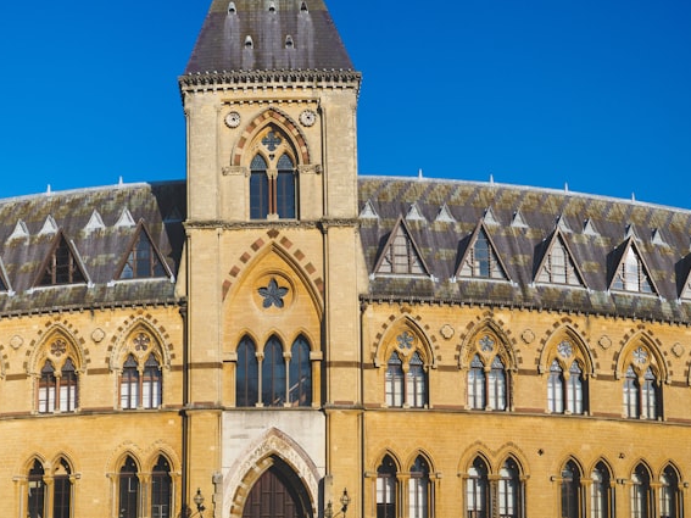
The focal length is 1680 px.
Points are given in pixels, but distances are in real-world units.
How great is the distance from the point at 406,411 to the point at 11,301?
17260 millimetres

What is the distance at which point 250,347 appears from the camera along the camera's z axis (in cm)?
6436

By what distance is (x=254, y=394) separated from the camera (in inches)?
2517

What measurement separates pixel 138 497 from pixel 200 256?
9880mm

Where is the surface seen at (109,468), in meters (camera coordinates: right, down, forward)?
(-9.33, 8.27, 66.12)

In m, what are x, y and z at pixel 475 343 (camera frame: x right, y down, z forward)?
(5.20, 3.36, 67.54)

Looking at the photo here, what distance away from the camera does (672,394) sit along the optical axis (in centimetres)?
7090

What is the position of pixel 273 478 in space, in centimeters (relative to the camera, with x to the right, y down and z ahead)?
(-272, 828, 6359)

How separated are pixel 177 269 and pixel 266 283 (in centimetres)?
433

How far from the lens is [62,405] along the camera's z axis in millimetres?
68005

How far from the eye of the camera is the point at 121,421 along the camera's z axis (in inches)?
2609

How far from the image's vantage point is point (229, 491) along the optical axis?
206 ft

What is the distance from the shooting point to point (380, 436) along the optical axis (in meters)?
65.1

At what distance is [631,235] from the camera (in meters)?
72.4

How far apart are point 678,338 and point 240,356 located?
19462mm

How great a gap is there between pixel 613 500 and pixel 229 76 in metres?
23.0

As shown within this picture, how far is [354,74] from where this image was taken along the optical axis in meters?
65.1

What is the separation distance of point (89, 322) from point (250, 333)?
25.2 ft
